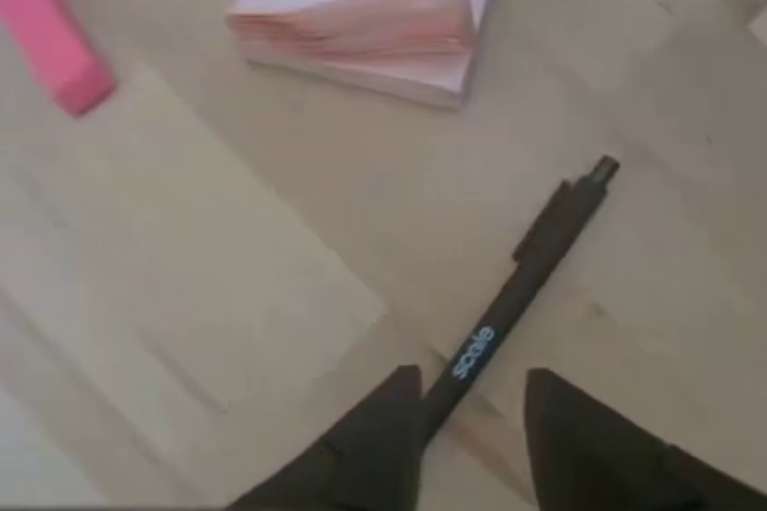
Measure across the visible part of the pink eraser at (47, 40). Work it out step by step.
Real size ~ 2.1 cm
Edge pixels: (24, 57), (75, 21)
Size in the image = sqrt((75 - 24)**2 + (57 - 21)**2) = 62 px
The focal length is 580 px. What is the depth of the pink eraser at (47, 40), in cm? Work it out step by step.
Depth = focal length * real size / size in the image = 580 * 2.1 / 62 = 19.6 cm
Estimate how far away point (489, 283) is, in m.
0.186
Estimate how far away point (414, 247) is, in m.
0.188
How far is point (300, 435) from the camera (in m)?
0.194
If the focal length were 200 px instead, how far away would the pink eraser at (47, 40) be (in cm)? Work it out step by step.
Depth = focal length * real size / size in the image = 200 * 2.1 / 62 = 6.8 cm
